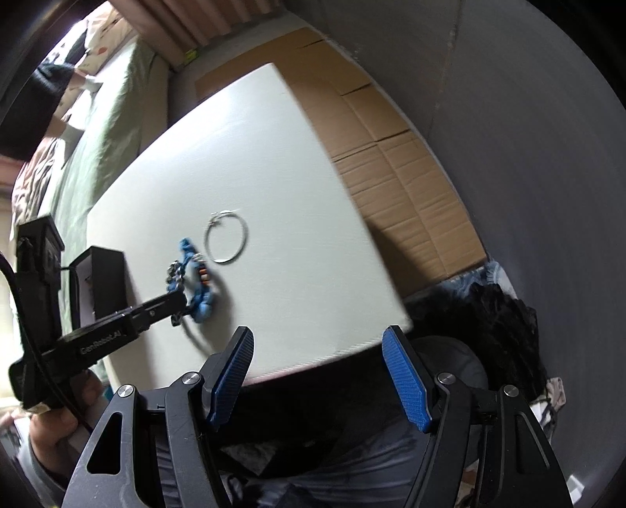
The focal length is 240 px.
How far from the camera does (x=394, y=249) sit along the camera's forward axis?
61.4 centimetres

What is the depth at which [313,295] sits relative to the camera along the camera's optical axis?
0.195 m

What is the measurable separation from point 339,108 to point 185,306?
0.785 m

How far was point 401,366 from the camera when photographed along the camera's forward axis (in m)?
0.092

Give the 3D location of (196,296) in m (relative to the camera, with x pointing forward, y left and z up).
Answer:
(0.209, 0.113, -0.026)

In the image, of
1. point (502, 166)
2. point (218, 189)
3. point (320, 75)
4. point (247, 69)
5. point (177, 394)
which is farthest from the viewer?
point (247, 69)

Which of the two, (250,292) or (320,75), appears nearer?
(250,292)

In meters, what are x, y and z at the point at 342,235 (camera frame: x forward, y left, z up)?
(0.193, -0.021, 0.027)

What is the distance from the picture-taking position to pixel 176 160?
0.255 meters

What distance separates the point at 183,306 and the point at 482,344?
0.510 metres

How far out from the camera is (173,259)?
23.8 cm

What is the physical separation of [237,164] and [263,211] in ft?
0.222

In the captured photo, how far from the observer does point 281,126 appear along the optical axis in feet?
0.719

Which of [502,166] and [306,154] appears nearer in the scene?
[306,154]

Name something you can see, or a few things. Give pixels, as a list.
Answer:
- green bedspread [102, 129]

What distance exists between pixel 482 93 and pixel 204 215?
1.672 ft

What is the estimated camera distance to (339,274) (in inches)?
7.52

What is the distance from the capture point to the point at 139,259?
0.832 ft
